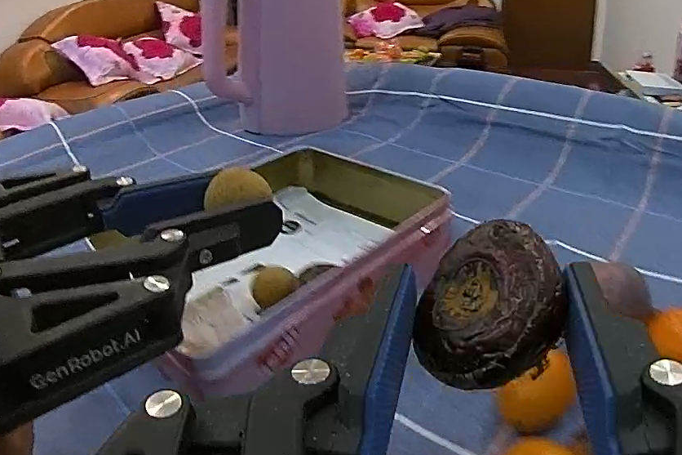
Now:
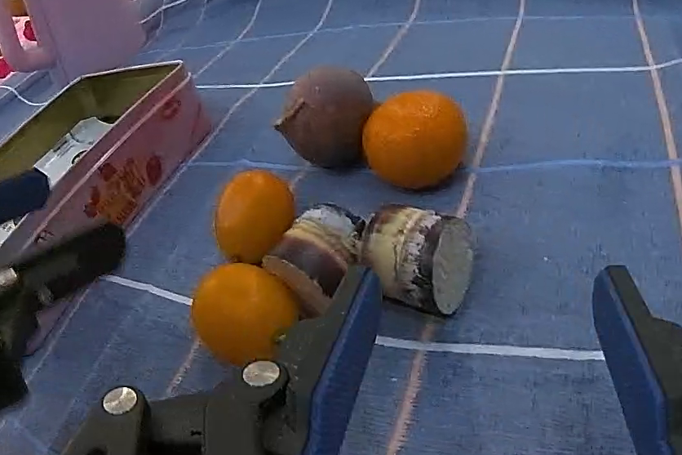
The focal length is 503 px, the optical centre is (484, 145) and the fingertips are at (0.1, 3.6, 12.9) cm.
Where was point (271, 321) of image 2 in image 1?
out of view
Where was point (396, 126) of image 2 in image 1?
[677, 339]
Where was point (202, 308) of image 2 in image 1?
out of view
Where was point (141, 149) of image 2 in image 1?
[396, 268]
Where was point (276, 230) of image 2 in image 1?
[561, 408]
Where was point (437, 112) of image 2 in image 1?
out of view
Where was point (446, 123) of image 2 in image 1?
out of view
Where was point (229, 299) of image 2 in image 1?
out of view
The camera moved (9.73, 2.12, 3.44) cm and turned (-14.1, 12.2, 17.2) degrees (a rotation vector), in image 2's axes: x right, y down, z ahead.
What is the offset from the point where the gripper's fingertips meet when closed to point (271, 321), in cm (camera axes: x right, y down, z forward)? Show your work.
Match in image 1: out of view, so can't triangulate
Depth by eye: about 14.1 cm
Right of the camera: about -6.7 cm
Down from the camera: about 5.5 cm
Offset = (right, down, depth) - fingertips = (-6.7, 5.5, 14.1) - (0.1, 3.6, 12.9) = (-6.8, 1.9, 1.2) cm
Would closing now pinch that exact spot? no
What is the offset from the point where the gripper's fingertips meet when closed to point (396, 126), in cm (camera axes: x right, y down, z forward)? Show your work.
Match in image 1: (677, 339)
Lens distortion: too large to triangulate
Depth by eye: about 21.0 cm
Right of the camera = (x - centre x) * depth / focal length = (396 - 484) * 21.0 / 503 = -3.7 cm
Down from the camera = (y - centre y) * depth / focal length = (126 - 145) * 21.0 / 503 = -0.8 cm
Offset = (right, down, depth) - fingertips = (-3.7, -0.8, 21.0) - (0.1, 3.6, 12.9) = (-3.8, -4.4, 8.1) cm
Would closing now pinch that exact spot? no
